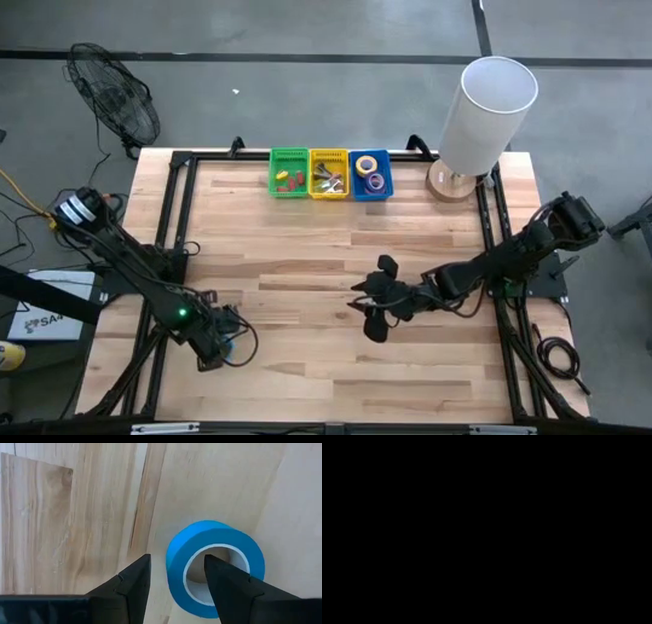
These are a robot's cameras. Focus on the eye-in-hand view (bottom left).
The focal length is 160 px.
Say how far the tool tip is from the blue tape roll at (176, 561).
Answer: 0.010 m away.
